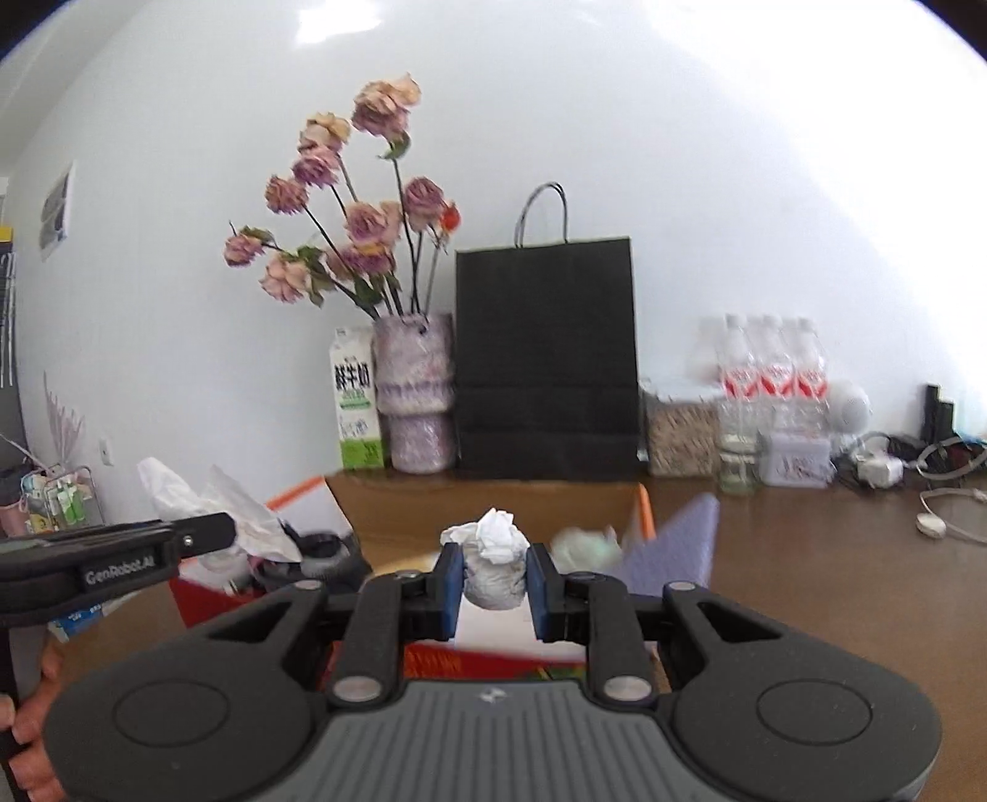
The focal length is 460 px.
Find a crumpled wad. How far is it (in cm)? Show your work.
Pixel: (494, 565)
Edges: (475, 521), (514, 609)
Size in pixels = √((514 - 475)² + (609 - 521)²) = 96 px
Real size ≈ 2.8 cm
Depth = focal length × real size / size in pixels = 460 × 2.8 / 96 = 13.4 cm
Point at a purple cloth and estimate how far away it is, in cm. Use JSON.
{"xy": [679, 543], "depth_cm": 22.2}
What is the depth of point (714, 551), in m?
0.396
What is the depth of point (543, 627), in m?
0.093
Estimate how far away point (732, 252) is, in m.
0.594
